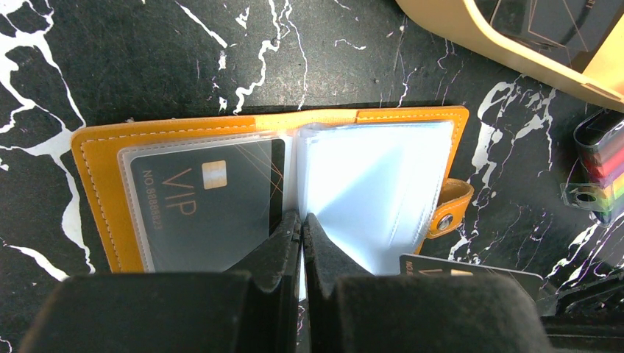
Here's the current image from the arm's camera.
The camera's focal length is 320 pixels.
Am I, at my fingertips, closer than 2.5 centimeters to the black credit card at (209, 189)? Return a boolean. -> false
